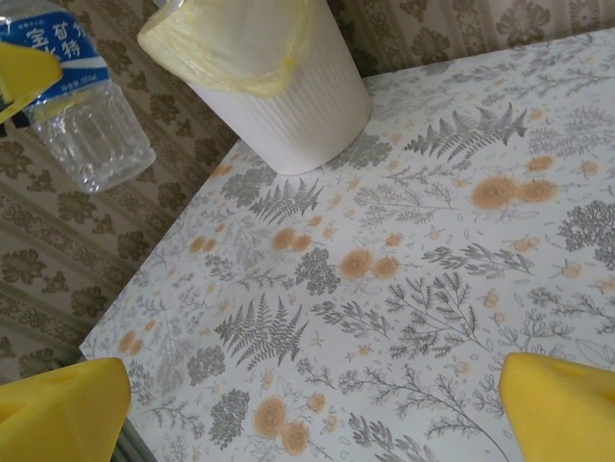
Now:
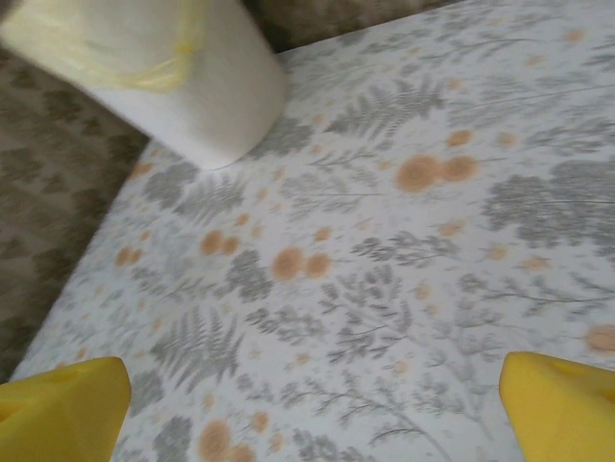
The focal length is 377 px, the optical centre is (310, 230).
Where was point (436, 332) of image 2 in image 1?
[502, 338]
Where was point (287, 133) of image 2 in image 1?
[366, 148]
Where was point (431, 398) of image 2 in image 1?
[493, 399]
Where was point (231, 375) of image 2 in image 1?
[292, 358]
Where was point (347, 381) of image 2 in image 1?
[407, 375]
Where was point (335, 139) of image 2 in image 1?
[413, 156]
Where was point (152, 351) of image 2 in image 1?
[217, 330]
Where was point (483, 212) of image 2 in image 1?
[560, 232]
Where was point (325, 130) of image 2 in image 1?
[403, 148]
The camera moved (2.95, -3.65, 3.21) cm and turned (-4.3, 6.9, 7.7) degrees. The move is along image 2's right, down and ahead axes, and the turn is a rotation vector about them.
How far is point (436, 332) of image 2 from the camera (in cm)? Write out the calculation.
Match in image 1: (502, 338)
Lens distortion: small
Without the rotation = (502, 338) rotated by (4.3, -6.9, -7.7) degrees = (455, 281)
Shift in y = 281 - 332 = -51 px
Pixels from centre = 281 - 230 = 51 px
Depth = (focal length * move down - pixels from centre * move ahead) / shift = (377 * (-3.65) - 51 * 3.21) / (-51) = (-1376.05 - 163.71) / (-51) = -1539.76 / (-51) = 30.2 cm
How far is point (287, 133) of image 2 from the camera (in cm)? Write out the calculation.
Match in image 1: (366, 148)
Lens distortion: small
Without the rotation = (366, 148) rotated by (4.3, -6.9, -7.7) degrees = (307, 115)
Shift in x = 307 - 287 = 20 px
Pixels from centre = 307 - 310 = -3 px
Depth = (focal length * move right - pixels from centre * move ahead) / shift = (377 * 2.95 - (-3) * 3.21) / 20 = (1112.15 - (-9.63)) / 20 = 1121.78 / 20 = 56.1 cm
